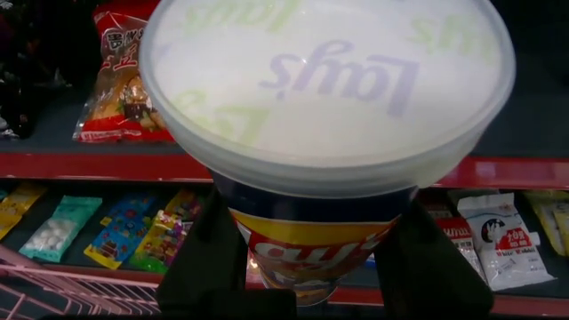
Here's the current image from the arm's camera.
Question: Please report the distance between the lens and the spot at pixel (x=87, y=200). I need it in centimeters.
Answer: Roughly 88.9 centimeters

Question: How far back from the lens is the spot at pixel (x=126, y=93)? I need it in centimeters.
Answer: Roughly 43.6 centimeters

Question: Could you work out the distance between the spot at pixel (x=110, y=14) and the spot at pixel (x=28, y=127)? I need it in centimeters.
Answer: Roughly 24.7 centimeters

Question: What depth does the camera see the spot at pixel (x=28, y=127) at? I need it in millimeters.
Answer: Roughly 499 millimeters

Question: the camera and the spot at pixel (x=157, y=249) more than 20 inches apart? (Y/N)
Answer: Y

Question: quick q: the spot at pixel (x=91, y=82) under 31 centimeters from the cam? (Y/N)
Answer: N

